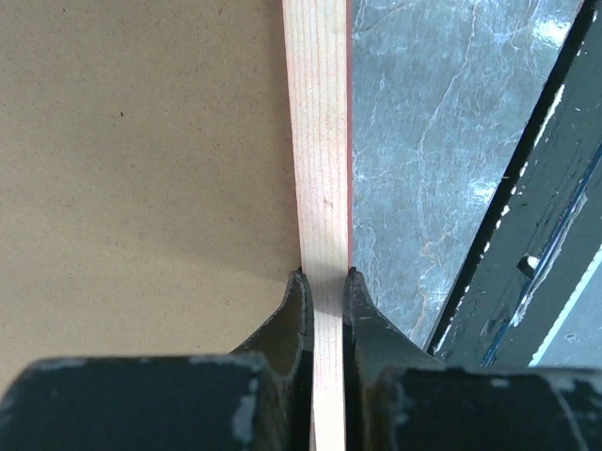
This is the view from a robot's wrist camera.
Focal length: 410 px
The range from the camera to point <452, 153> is 27.1 centimetres.
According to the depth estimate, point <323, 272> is 13.4 centimetres from the camera.
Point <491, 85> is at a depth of 25.2 centimetres.
